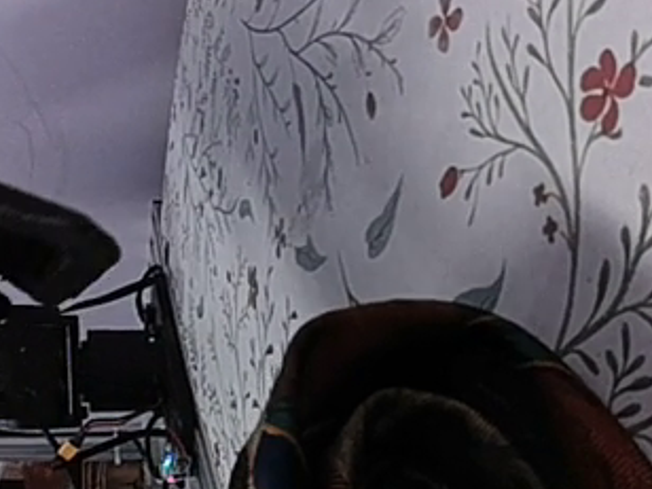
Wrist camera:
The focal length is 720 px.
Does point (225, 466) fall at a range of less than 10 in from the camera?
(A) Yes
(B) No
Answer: B
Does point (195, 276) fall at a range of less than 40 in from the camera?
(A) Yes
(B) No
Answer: A
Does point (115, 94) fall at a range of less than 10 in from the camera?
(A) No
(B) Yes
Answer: A
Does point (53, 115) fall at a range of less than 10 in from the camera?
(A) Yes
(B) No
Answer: B
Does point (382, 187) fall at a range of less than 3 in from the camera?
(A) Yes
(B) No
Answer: B
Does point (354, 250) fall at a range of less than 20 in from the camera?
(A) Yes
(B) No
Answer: A
